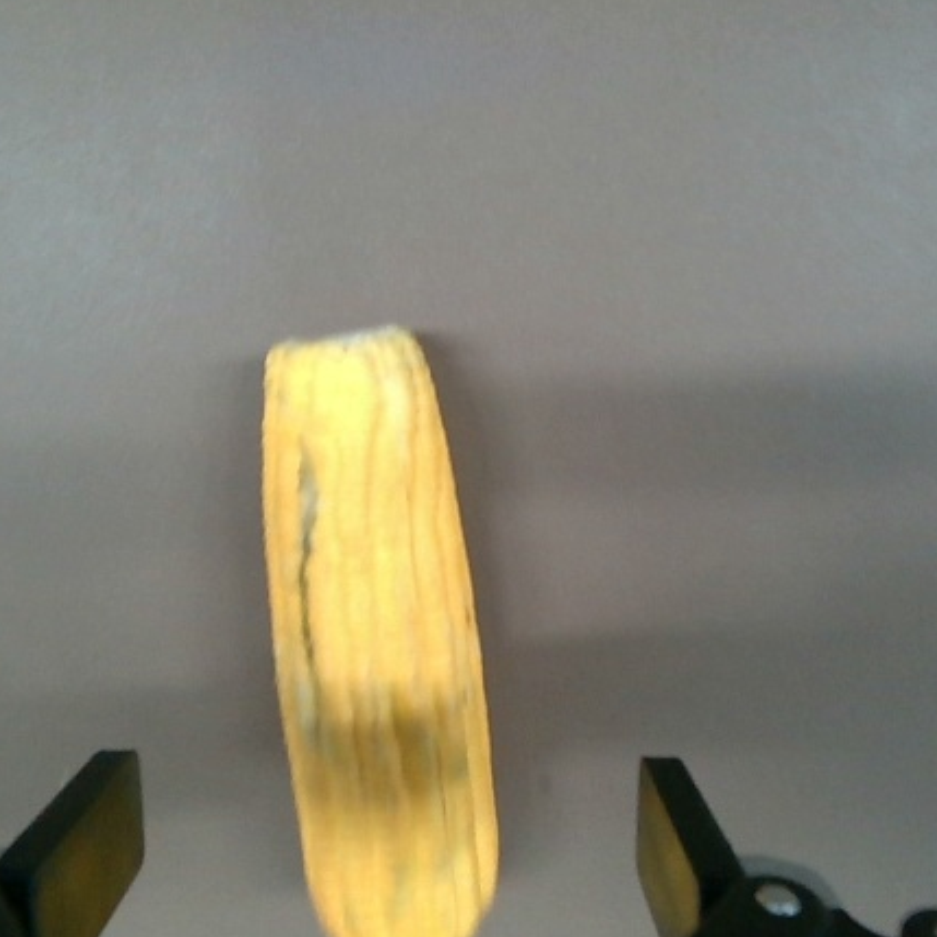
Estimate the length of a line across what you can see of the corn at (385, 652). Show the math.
Actual size ≈ 4.7 cm
Edges: (275, 665), (477, 643)
Size in pixels = √((477 - 275)² + (665 - 643)²) = 203 px
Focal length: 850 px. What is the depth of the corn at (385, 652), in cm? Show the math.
Depth = focal length × actual size / size in pixels = 850 × 4.7 / 203 = 19.7 cm
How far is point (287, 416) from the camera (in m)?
0.183
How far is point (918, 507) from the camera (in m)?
0.222
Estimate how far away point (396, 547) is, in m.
0.184
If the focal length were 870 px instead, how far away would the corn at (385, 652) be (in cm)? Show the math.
Depth = focal length × actual size / size in pixels = 870 × 4.7 / 203 = 20.1 cm
